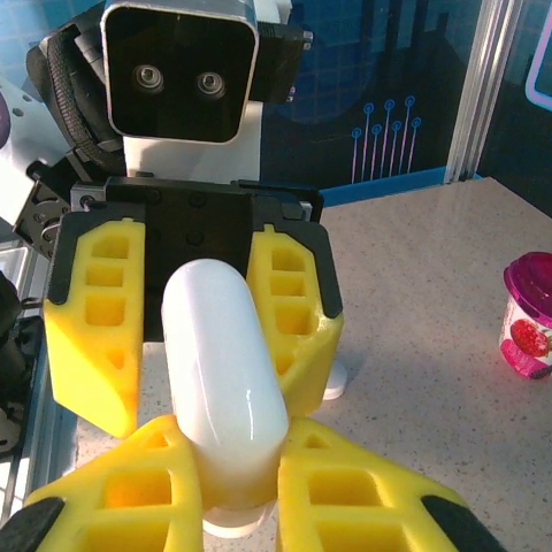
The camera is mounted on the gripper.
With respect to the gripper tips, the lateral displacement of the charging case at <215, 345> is 5 mm left.
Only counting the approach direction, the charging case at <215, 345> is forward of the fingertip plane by 8 mm.
